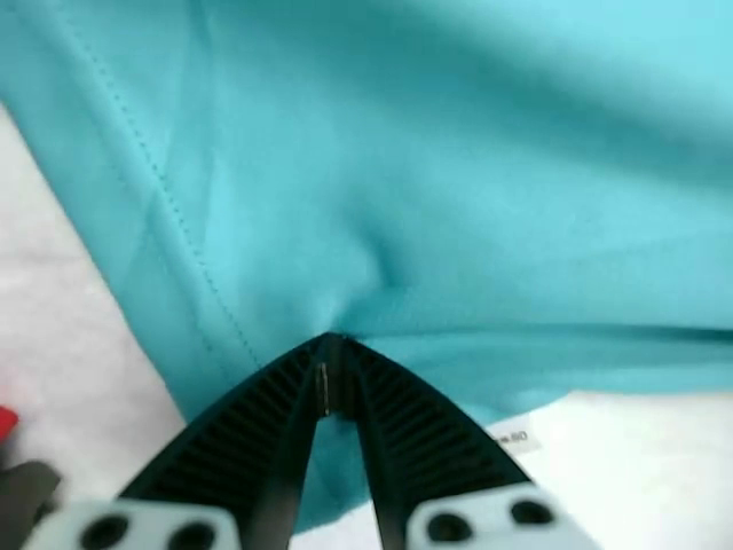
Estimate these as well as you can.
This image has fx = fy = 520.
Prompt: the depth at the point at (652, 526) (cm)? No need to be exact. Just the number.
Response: 14

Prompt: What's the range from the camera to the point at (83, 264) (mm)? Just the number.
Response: 122

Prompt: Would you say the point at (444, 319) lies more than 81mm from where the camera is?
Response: yep

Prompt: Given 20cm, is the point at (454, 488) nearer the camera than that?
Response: yep

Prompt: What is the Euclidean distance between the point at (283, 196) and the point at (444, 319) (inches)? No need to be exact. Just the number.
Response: 2

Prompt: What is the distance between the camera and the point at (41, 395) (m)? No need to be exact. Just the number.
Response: 0.13

